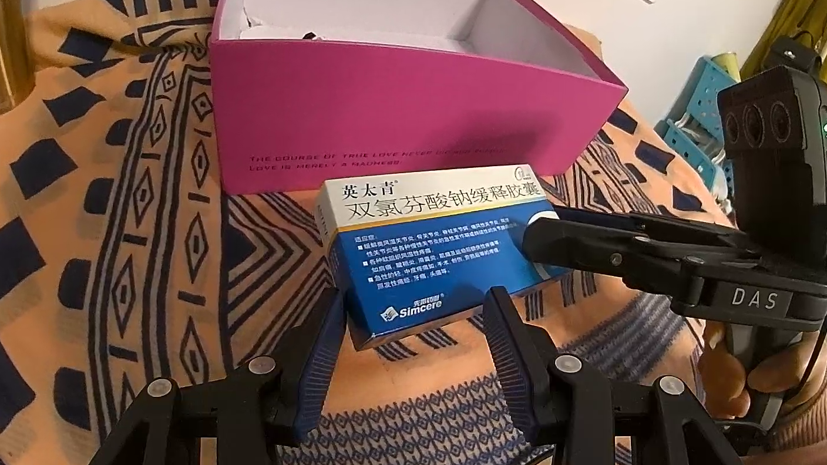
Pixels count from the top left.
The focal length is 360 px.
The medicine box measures 2.4 in across.
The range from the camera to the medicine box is 5.1 in.
